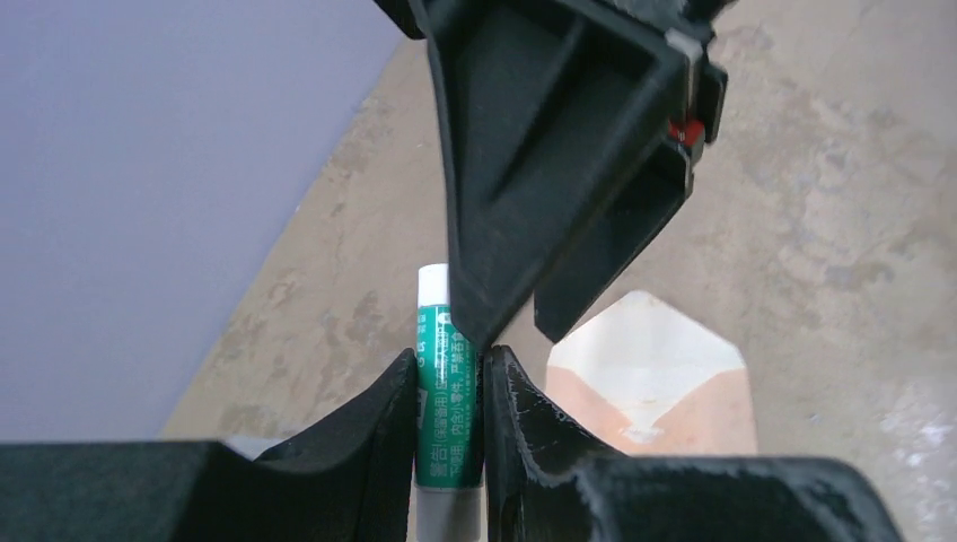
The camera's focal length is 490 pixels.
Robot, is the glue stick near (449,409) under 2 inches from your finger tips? Yes
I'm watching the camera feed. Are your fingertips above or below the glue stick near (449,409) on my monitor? Above
